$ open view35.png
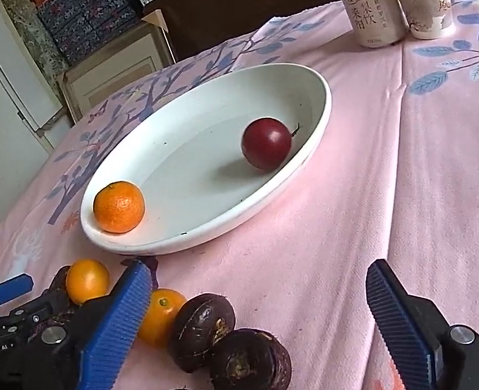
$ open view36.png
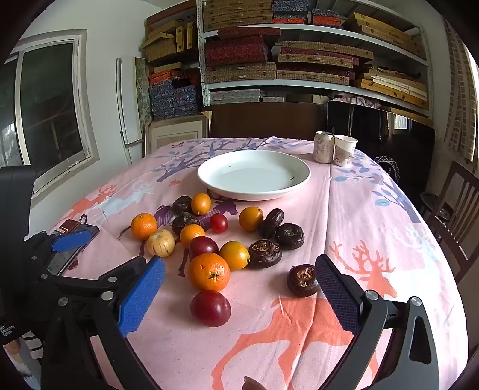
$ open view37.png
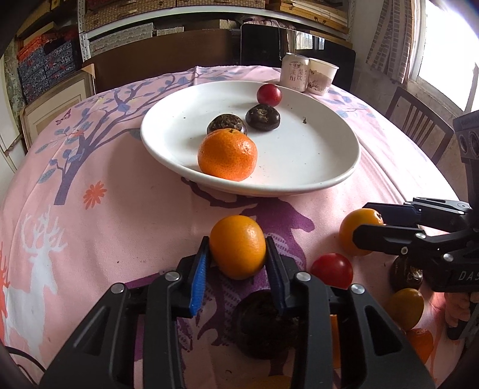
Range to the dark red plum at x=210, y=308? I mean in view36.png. Estimated at 146 millimeters.
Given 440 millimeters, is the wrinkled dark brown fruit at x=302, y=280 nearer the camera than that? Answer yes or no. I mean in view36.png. yes
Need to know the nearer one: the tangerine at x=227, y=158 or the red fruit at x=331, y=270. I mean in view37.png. That would be the red fruit.
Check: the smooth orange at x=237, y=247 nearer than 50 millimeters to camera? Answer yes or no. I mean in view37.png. no
